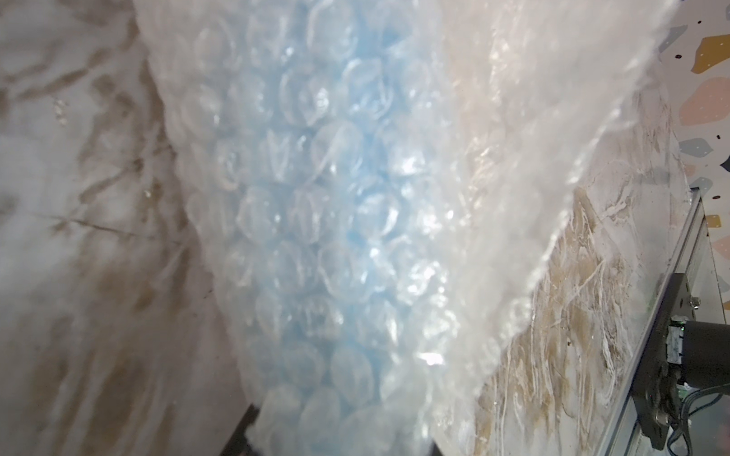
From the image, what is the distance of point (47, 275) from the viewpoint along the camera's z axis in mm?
68

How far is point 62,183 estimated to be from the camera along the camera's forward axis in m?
0.071

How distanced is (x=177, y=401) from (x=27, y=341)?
3.9 cm

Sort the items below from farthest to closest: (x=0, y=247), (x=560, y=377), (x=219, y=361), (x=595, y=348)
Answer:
(x=595, y=348) → (x=560, y=377) → (x=219, y=361) → (x=0, y=247)

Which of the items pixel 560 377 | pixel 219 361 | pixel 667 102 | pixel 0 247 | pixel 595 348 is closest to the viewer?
pixel 0 247

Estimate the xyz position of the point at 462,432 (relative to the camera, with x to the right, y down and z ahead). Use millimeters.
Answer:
(48, 95, 157)

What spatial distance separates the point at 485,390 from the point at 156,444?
155 millimetres

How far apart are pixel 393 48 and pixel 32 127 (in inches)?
3.52

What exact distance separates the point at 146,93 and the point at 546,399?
0.262 meters

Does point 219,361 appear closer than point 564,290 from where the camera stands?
Yes

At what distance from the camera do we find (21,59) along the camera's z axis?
0.067 m

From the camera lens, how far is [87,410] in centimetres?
7.1

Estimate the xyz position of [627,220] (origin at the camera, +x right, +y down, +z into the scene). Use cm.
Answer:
(25.9, -0.7, 32.9)

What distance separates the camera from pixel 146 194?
82mm

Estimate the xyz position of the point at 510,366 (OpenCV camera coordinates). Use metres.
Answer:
(0.084, 0.076, 0.187)

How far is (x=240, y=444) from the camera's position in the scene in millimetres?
67

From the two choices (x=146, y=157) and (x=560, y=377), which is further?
(x=560, y=377)

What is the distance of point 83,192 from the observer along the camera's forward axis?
73 millimetres

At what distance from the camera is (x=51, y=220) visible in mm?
69

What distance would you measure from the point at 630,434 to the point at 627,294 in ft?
0.379

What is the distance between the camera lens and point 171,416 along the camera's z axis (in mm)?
82

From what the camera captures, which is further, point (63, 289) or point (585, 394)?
point (585, 394)

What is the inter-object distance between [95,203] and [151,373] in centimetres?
4.6
